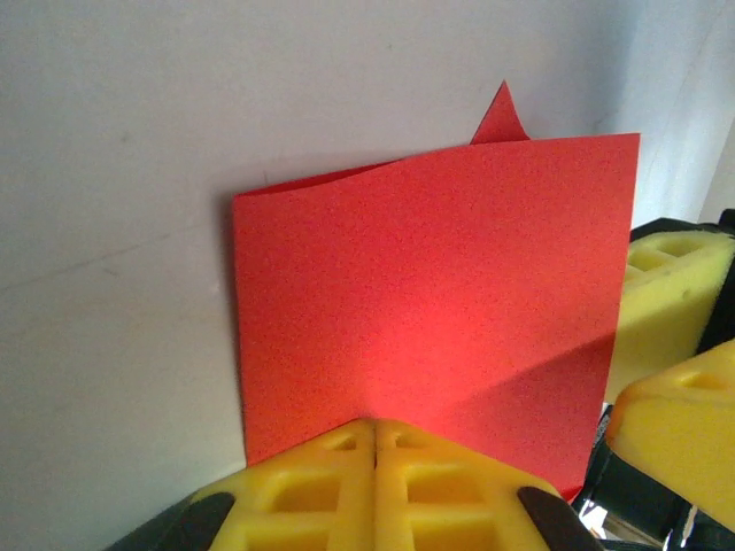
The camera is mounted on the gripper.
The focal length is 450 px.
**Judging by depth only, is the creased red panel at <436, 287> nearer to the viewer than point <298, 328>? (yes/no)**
No.

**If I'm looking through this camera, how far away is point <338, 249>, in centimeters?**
The depth is 6.7 cm.

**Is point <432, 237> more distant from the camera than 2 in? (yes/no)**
Yes.

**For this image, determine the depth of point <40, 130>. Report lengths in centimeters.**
About 3.7 cm.

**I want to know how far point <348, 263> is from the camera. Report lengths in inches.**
It's about 2.7 in away.

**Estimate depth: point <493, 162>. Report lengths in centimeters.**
I'd estimate 8.7 cm.

